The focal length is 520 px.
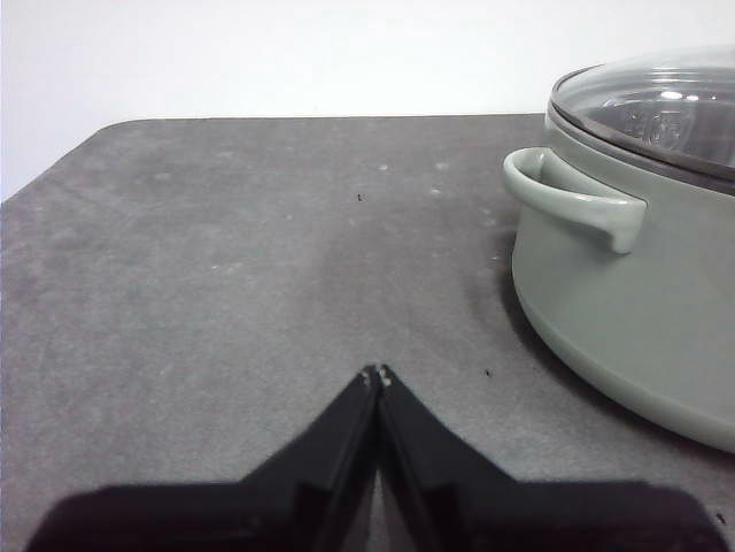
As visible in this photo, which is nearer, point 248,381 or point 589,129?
point 589,129

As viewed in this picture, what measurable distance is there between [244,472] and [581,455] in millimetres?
163

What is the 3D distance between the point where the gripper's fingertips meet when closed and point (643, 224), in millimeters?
145

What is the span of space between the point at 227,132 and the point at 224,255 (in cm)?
33.0

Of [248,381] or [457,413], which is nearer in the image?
[457,413]

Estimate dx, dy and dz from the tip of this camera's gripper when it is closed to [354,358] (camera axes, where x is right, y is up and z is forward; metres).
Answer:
(-0.013, -0.023, 0.183)

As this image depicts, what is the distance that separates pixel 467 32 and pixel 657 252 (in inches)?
23.12

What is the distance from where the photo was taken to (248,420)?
0.276 metres

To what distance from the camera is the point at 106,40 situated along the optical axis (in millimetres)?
683

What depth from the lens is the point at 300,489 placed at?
58 mm

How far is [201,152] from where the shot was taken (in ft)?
2.054

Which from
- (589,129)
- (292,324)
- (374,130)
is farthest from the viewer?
(374,130)

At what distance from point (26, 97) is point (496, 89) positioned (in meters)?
0.648

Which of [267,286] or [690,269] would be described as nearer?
[690,269]

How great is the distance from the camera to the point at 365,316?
35.0 centimetres

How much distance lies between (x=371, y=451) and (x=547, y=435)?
0.590ft

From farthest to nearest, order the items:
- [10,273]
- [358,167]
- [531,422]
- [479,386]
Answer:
[358,167] → [10,273] → [479,386] → [531,422]

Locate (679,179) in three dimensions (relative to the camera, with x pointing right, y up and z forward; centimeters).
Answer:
(11.6, 3.7, 20.0)

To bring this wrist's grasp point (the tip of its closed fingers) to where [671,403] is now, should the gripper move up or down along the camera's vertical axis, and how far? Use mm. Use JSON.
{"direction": "down", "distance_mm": 29}

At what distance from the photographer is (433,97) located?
752 mm

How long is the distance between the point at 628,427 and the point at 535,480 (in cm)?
6.4

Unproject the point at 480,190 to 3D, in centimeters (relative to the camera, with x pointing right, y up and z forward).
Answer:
(10.5, 8.7, 52.2)

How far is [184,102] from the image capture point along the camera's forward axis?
0.731 metres

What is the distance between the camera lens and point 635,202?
0.212 metres

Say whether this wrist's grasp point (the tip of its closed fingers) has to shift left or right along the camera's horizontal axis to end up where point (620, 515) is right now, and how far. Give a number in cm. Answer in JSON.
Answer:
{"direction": "right", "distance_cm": 2.5}

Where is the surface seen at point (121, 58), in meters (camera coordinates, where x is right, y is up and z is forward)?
(-0.338, 0.290, 0.695)

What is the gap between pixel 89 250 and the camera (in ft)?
1.400
